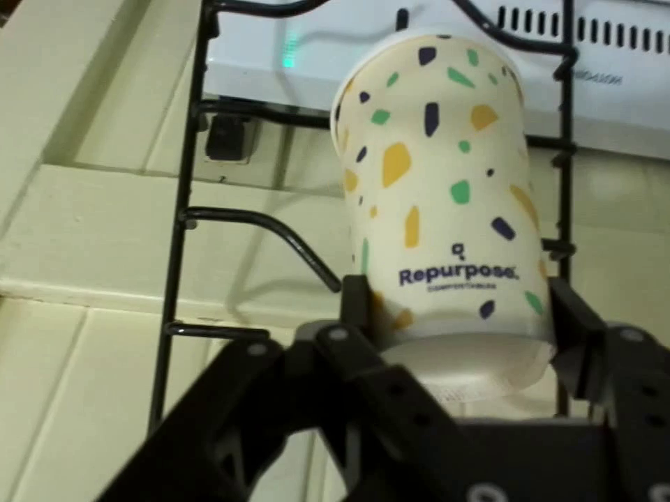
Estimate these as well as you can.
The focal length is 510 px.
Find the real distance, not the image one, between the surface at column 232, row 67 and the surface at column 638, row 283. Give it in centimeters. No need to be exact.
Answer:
33 cm
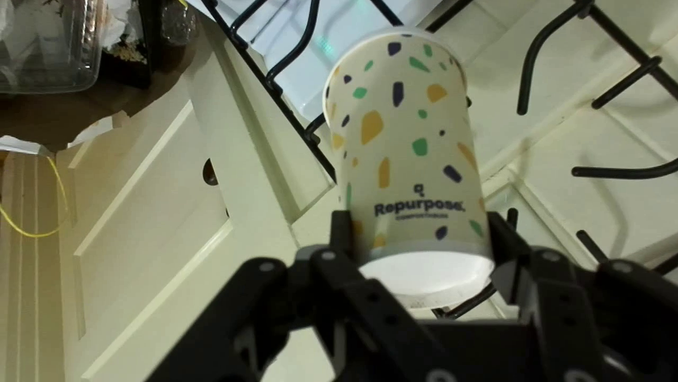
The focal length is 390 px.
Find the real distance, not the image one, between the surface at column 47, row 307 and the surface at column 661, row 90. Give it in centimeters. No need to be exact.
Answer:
144 cm
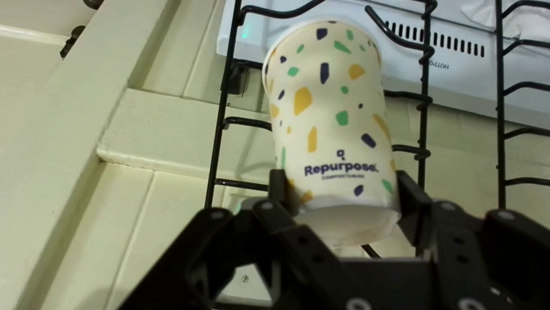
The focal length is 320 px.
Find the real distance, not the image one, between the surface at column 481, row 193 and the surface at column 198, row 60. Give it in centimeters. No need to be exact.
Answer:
43 cm
